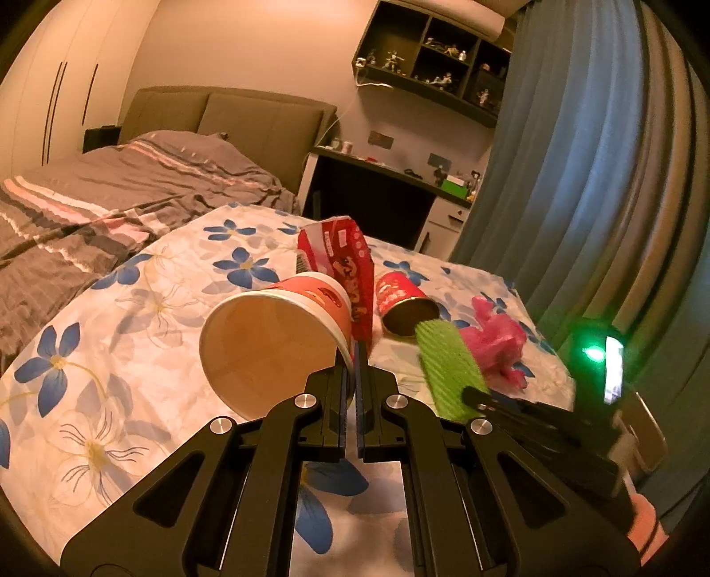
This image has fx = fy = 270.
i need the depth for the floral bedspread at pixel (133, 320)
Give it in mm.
about 212mm
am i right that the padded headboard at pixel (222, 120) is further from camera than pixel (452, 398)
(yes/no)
yes
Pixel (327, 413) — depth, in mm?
about 77mm
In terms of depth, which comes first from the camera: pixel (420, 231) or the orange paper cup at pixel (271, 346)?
the orange paper cup at pixel (271, 346)
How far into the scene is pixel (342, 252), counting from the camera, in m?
about 0.274m
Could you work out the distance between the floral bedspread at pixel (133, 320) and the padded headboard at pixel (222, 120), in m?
about 1.837m
